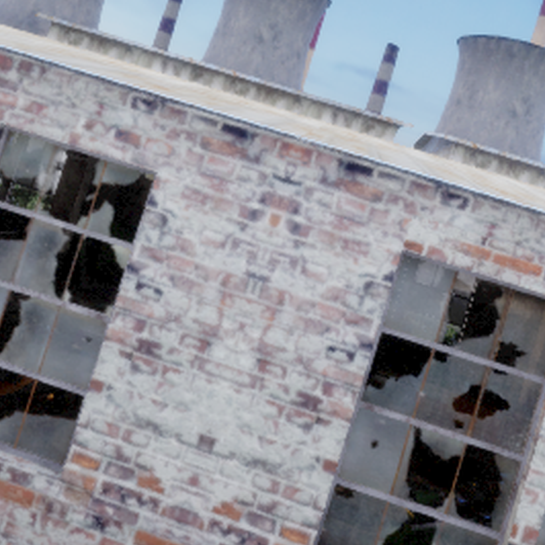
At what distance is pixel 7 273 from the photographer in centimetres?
1712

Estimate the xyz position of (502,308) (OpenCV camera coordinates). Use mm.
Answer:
(6438, 860, 18551)

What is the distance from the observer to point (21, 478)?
23.5 ft

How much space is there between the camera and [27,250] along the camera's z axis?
1824 cm

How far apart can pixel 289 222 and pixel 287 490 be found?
2.58 metres

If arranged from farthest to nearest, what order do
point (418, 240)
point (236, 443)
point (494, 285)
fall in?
point (494, 285) > point (236, 443) > point (418, 240)

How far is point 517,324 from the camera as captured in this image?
60.2ft

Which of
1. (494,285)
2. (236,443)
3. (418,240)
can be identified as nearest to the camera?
(418,240)

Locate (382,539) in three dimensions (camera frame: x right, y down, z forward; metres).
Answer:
(1.29, 2.97, 8.28)

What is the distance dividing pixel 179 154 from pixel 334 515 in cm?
615

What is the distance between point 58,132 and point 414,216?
3705 mm

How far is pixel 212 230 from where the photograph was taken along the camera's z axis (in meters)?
6.62

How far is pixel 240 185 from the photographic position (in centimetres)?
653

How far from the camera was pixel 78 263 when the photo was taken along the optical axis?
58.6ft

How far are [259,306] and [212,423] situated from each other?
1.22 meters

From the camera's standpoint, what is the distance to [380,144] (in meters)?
9.74

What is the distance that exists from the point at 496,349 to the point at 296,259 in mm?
13674

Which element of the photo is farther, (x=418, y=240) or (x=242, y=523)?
(x=242, y=523)

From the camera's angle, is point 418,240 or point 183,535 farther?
point 183,535

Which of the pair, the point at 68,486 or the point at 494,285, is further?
the point at 494,285

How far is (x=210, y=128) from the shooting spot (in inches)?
255

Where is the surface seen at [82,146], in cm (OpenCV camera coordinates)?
(-193, -132, 664)

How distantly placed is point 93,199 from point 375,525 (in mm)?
12559
